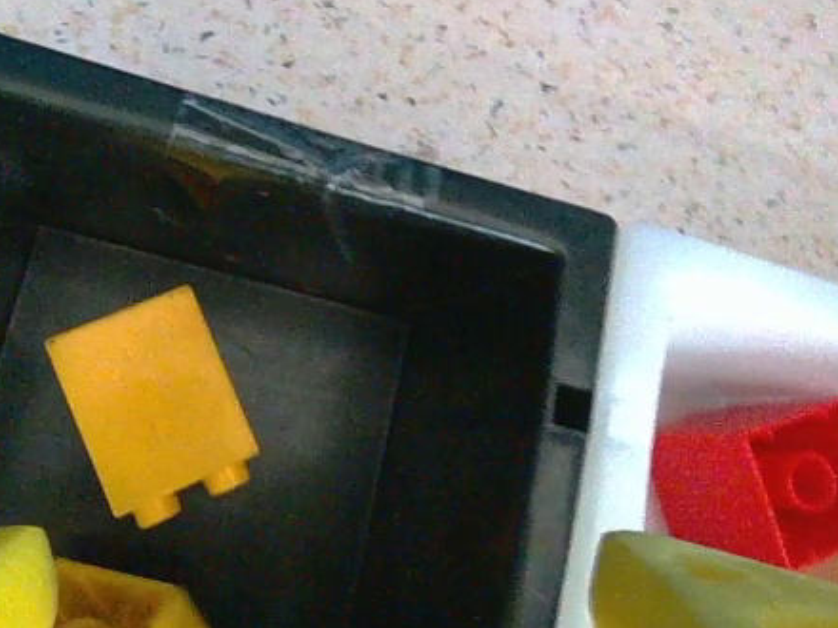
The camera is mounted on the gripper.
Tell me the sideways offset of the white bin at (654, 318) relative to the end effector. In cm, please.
Right: 5.7 cm.

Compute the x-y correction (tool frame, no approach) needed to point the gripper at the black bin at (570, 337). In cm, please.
Right: 4.1 cm, up: 1.1 cm.

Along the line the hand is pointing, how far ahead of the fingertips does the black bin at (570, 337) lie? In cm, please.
4.0 cm.

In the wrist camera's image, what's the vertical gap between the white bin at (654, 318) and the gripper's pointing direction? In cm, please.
Up: 1.2 cm.

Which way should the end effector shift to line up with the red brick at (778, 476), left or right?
Right.

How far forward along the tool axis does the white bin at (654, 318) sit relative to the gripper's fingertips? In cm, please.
4.4 cm.

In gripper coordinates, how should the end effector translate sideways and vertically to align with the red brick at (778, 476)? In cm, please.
Right: 10.3 cm, down: 3.9 cm.

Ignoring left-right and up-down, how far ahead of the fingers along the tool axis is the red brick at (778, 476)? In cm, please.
6.3 cm.

